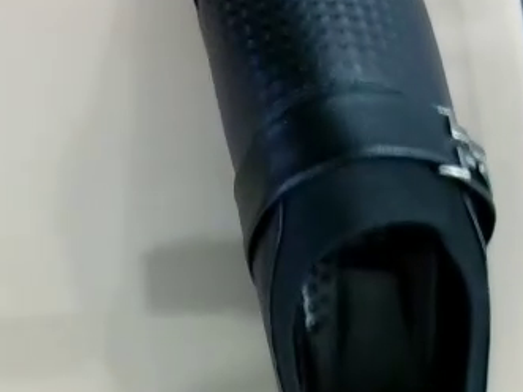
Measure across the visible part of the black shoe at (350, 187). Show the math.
True size ≈ 7.3 cm
Endpoints: (239, 210), (482, 160)
Size in pixels = √((482 − 239)² + (210 − 160)²) = 248 px
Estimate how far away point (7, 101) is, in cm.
21.8
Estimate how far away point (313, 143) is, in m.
0.143
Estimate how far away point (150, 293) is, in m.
0.240
